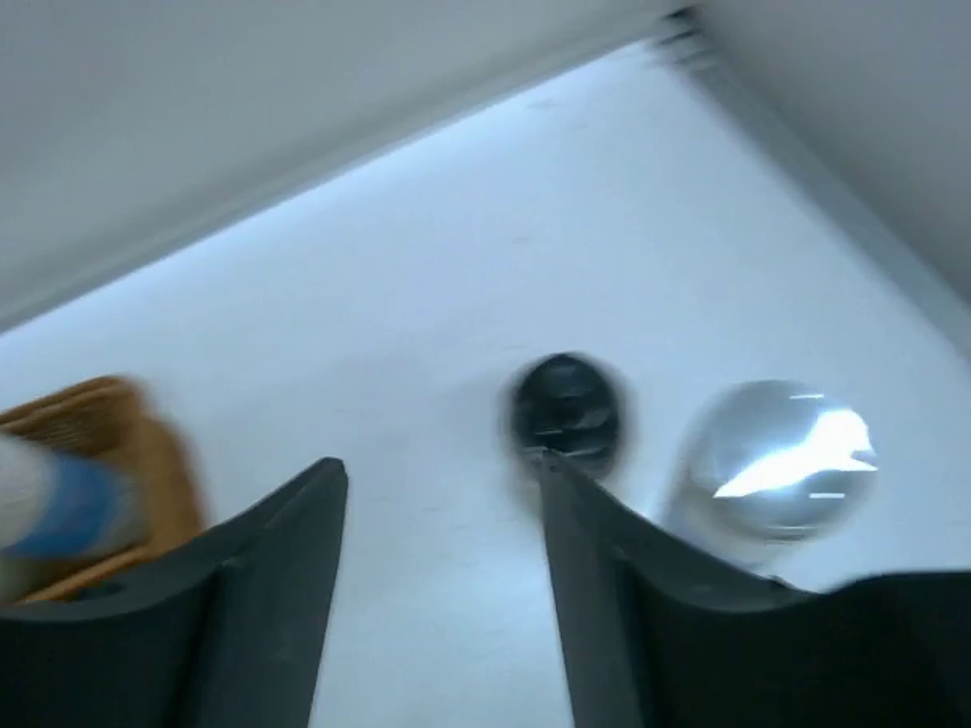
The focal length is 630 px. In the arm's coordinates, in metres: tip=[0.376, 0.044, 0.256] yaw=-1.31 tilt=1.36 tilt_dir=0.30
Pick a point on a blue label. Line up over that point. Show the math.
Blue label: at (82, 510)
Spot straight below the gripper: (534, 611)
Error right in the image ≈ -0.248 m
Error up in the image ≈ 0.053 m
Image right, in the arm's axes = (cos(yaw), sin(yaw)) = (cos(-1.31), sin(-1.31)) = (0.258, -0.966)
Image up, in the arm's axes = (-sin(yaw), cos(yaw)) = (0.966, 0.258)
Move = error right × image right + error up × image up = -0.248 × (0.258, -0.966) + 0.053 × (0.966, 0.258) = (-0.013, 0.253) m
New position = tip + move = (0.376, 0.044) + (-0.013, 0.253) = (0.363, 0.297) m
Distance to move = √((-0.013)² + 0.253²) = 0.253 m
Lined up before the move (within 0.02 m)? 0.253 ≥ 0.02, so no
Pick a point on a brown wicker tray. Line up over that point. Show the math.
Brown wicker tray: at (96, 419)
Spot straight below the gripper: (534, 611)
Error right in the image ≈ -0.279 m
Error up in the image ≈ 0.124 m
Image right, in the arm's axes = (cos(yaw), sin(yaw)) = (cos(-1.31), sin(-1.31)) = (0.258, -0.966)
Image up, in the arm's axes = (-sin(yaw), cos(yaw)) = (0.966, 0.258)
Move = error right × image right + error up × image up = -0.279 × (0.258, -0.966) + 0.124 × (0.966, 0.258) = (0.048, 0.302) m
New position = tip + move = (0.376, 0.044) + (0.048, 0.302) = (0.424, 0.346) m
Distance to move = √(0.048² + 0.302²) = 0.306 m
Lined up before the move (within 0.02 m)? 0.306 ≥ 0.02, so no
